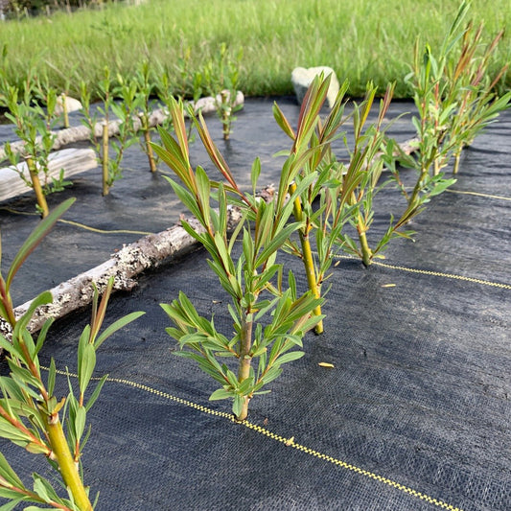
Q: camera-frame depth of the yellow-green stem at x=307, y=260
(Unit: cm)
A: The yellow-green stem at x=307, y=260 sits about 102.5 centimeters away.
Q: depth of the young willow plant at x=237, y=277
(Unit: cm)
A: The young willow plant at x=237, y=277 sits about 85.1 centimeters away.
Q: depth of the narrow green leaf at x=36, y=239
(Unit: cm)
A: The narrow green leaf at x=36, y=239 sits about 66.5 centimeters away.
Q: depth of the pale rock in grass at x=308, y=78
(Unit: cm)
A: The pale rock in grass at x=308, y=78 sits about 282.7 centimeters away.
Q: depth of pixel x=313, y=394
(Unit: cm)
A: Pixel x=313, y=394 sits about 99.4 centimeters away.
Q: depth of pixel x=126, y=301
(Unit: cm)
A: Pixel x=126, y=301 sits about 127.5 centimeters away.
